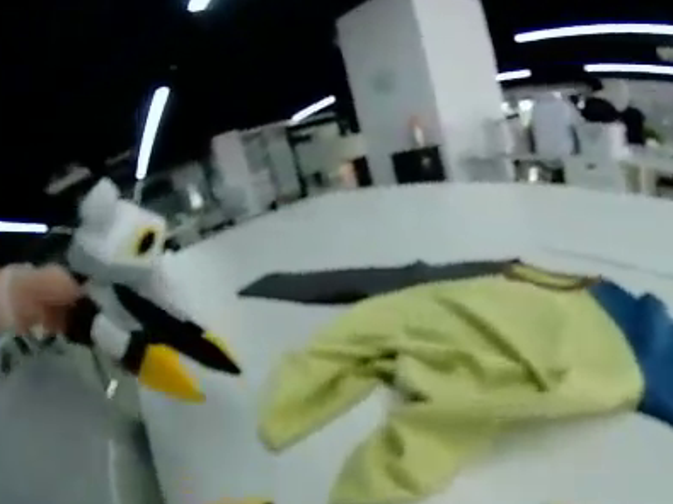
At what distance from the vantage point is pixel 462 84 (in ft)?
9.147

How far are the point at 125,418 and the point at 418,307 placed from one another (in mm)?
378

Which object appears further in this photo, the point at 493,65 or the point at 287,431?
the point at 493,65

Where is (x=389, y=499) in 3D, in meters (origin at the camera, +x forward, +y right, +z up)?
(0.172, 0.027, -0.145)

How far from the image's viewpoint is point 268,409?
0.289m

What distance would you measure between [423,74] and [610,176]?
5.385ft

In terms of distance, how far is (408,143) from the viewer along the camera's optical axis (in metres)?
3.029

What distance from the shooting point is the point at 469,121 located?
2.858 meters

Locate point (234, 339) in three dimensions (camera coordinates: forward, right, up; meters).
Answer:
(0.467, -0.143, -0.113)

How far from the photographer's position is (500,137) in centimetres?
243.8

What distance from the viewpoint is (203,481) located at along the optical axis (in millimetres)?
226

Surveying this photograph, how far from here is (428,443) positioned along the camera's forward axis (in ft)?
0.625

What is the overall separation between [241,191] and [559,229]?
611.4 cm

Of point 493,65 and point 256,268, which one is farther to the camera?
point 493,65

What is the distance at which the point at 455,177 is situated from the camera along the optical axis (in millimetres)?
2828

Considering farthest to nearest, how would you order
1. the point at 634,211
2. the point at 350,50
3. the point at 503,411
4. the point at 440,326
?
the point at 350,50 → the point at 634,211 → the point at 440,326 → the point at 503,411

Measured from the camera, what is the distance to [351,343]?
1.165 feet

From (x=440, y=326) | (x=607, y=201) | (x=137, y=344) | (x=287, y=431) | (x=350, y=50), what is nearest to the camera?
(x=137, y=344)

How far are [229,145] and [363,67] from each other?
360.3cm

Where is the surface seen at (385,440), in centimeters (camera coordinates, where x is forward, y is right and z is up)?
(20.6, 3.0, -12.1)

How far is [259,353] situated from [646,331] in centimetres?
41.6

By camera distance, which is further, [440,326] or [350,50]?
[350,50]

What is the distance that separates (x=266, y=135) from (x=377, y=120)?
11.945ft
